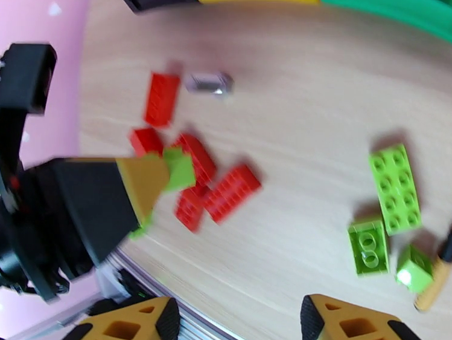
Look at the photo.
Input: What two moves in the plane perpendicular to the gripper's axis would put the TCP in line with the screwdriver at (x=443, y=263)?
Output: right by 6.7 inches; down by 1.6 inches
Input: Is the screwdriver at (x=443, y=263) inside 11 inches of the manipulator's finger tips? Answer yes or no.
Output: yes
